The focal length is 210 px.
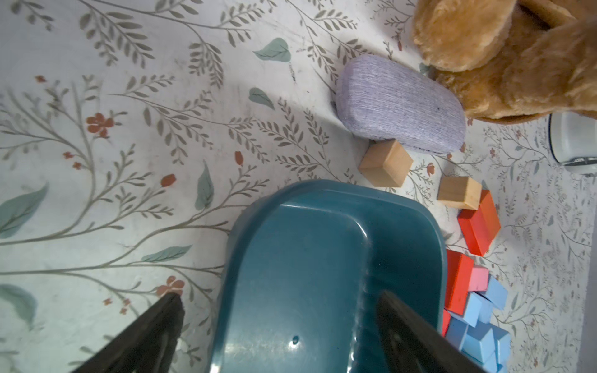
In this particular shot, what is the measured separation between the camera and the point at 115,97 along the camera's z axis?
5.00 inches

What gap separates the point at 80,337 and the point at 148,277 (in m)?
0.04

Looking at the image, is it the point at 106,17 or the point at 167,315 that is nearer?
the point at 167,315

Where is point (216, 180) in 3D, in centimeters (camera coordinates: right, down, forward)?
(-4.8, -0.3, 15.0)

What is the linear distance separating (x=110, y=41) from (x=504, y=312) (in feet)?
1.70

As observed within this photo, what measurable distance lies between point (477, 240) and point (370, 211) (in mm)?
187

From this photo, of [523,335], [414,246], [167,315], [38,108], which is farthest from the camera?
[523,335]

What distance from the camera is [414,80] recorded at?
0.581 feet

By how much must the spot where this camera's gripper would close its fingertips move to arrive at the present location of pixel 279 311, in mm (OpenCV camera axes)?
(-3, 44, 71)

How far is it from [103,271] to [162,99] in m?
0.11

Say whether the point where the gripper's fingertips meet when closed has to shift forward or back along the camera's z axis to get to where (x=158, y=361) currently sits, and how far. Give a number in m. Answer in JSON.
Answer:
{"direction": "back", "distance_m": 0.026}

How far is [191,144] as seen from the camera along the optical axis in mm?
143

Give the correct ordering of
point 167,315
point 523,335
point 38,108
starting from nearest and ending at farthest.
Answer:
1. point 167,315
2. point 38,108
3. point 523,335

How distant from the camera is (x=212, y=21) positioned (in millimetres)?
148

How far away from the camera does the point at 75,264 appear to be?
4.76 inches

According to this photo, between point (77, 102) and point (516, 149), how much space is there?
0.50m

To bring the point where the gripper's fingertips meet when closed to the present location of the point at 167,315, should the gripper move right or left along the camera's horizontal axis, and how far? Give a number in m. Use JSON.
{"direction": "left", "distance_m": 0.042}

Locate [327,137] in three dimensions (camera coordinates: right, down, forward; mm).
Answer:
(39, -39, 186)

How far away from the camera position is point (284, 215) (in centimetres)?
16.7

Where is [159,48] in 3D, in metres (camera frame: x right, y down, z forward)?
(-0.080, -0.083, 0.136)

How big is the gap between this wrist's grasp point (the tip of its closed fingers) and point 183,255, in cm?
8.3

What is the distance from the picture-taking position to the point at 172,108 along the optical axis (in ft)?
0.46

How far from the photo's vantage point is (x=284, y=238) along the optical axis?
0.549 ft

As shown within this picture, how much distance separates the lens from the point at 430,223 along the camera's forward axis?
0.15 meters

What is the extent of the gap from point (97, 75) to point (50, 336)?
14.4 centimetres

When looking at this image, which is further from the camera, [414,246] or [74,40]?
[414,246]

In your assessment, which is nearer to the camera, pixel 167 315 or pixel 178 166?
pixel 167 315
